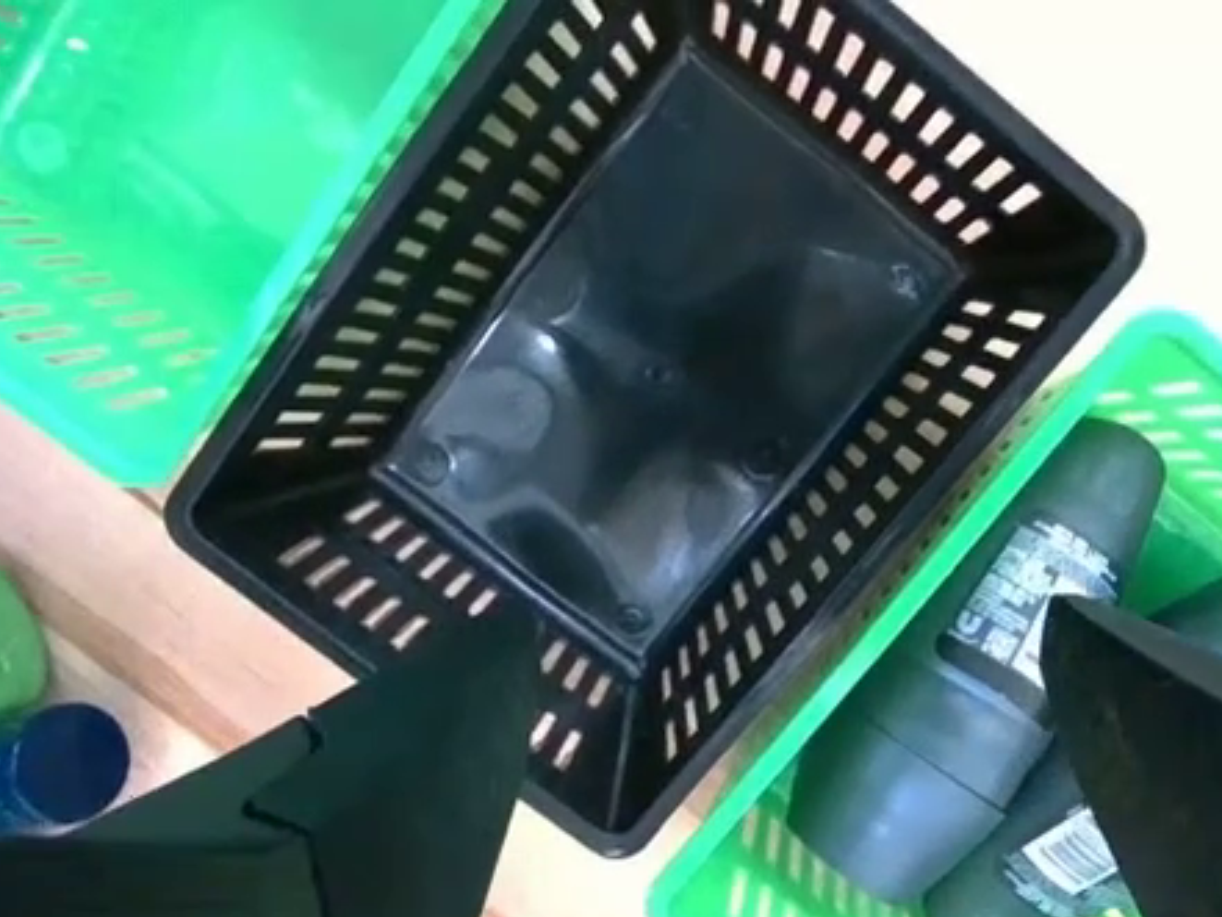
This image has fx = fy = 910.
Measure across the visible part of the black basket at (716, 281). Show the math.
Actual size ≈ 11.1 cm
Edge pixels: (401, 163), (881, 560)
Apparent size = √((881 − 401)² + (560 − 163)²) = 623 px
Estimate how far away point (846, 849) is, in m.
0.18
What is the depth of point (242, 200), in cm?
20.9
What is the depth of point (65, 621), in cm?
23.1
